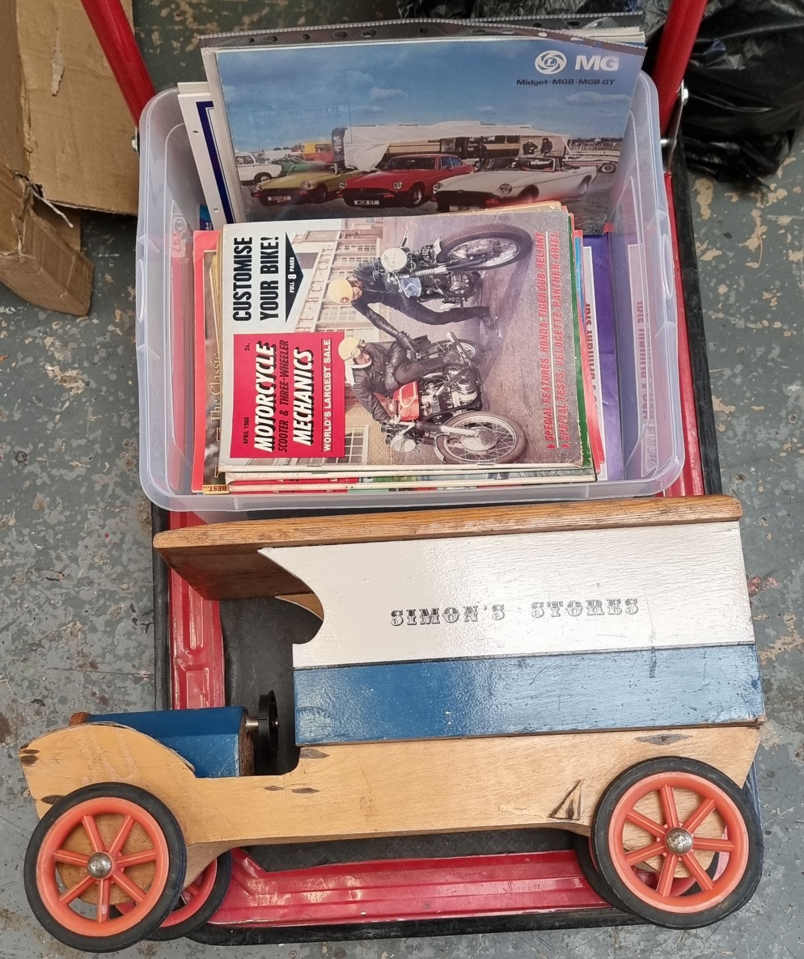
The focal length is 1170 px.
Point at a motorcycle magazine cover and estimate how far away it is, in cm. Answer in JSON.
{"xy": [401, 353], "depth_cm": 90.7}
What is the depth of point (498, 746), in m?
0.766
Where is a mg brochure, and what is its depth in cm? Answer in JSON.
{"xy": [421, 124], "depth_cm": 87.2}
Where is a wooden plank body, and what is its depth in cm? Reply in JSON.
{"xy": [376, 781], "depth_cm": 76.3}
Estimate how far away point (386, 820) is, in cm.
76.1
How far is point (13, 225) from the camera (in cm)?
95.8
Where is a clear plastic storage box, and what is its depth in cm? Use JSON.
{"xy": [176, 331], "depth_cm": 90.6}
